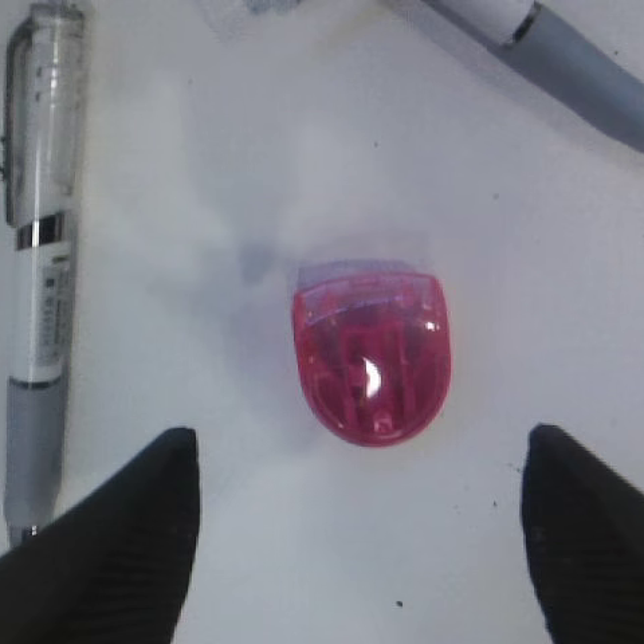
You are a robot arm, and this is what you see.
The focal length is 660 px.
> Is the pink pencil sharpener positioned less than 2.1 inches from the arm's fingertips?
yes
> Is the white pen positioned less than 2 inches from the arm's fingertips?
no
